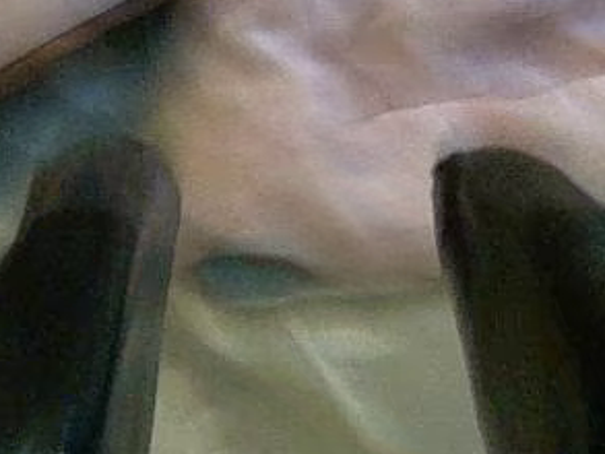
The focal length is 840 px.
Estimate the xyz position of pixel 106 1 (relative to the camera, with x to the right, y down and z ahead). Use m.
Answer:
(-0.052, -0.060, 0.212)

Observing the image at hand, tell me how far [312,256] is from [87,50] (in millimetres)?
92

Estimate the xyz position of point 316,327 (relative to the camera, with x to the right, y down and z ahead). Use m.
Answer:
(0.003, 0.026, 0.223)

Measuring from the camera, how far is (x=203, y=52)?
8.99 inches

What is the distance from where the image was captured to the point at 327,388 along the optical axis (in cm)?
22.0

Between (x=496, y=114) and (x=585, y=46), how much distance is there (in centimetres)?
3.6

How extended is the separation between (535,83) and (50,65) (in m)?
0.136

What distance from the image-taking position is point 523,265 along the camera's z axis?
0.077m

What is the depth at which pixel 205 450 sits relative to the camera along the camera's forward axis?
8.90 inches

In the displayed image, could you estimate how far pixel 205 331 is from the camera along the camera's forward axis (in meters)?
0.228

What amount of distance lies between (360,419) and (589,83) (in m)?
0.114

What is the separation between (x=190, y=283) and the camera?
23.0cm

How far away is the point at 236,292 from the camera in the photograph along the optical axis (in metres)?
0.227

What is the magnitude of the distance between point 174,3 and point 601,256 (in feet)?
0.611

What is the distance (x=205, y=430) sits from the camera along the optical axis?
22.6 cm

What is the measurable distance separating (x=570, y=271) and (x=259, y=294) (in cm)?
15.9

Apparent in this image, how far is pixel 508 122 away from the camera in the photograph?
228mm

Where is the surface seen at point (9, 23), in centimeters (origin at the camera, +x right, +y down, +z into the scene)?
(-7.8, -5.4, 21.2)
